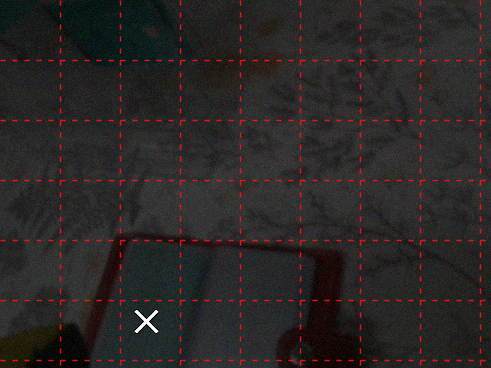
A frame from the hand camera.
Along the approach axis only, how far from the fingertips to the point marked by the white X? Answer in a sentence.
The along-axis distance from the fingertips to the point marked by the white X works out to 116 mm.
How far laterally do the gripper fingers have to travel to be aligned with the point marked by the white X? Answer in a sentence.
Measured sideways from the fingers, the position of the point marked by the white X is 82 mm to the left.
